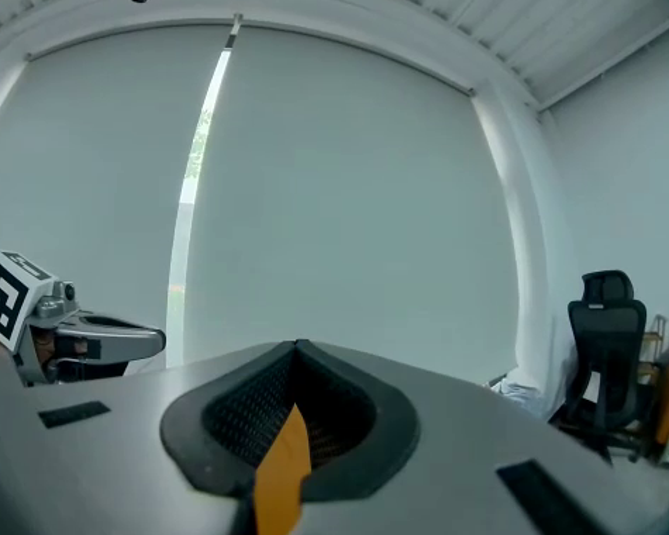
### Say which is more distant from the camera: the spot at pixel column 247, row 95 or the spot at pixel column 159, row 111. Reply in plain English.
Of the spot at pixel column 247, row 95 and the spot at pixel column 159, row 111, the more distant from the viewpoint is the spot at pixel column 247, row 95.

### What margin of depth does the spot at pixel column 357, row 76 have over the spot at pixel column 297, row 100? Reply in plain English.
Measured from the camera, the spot at pixel column 357, row 76 sits behind the spot at pixel column 297, row 100 by 12.8 cm.

### What is the distance between the camera and the spot at pixel column 335, row 172? Reply in plain English.
From where the picture was taken, the spot at pixel column 335, row 172 is about 79.6 cm away.

### the depth at the spot at pixel column 289, row 431? Reply in plain English.
The spot at pixel column 289, row 431 is at a depth of 40.6 cm.

